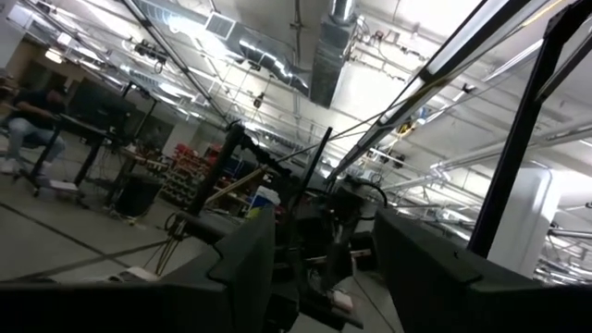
Prompt: Along the viewing direction, how far away is point (126,287)?
Response: 35 millimetres.

Prompt: Along the viewing direction, how far away is point (454,261)?
Response: 66 millimetres.

Prompt: Along the viewing direction, how far away is point (250,282)?
Response: 70 millimetres.

